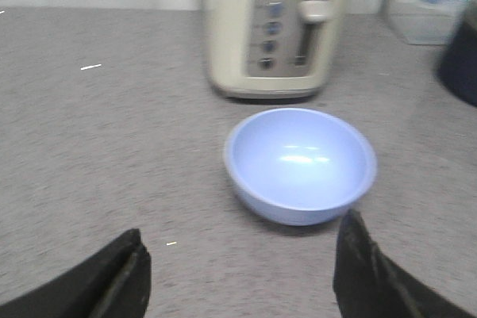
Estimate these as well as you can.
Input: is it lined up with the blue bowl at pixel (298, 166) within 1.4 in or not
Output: No.
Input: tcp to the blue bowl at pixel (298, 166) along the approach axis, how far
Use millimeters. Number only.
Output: 284
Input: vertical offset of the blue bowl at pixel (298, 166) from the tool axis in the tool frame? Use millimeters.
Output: down 62
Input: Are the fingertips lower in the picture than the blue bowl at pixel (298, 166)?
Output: Yes.
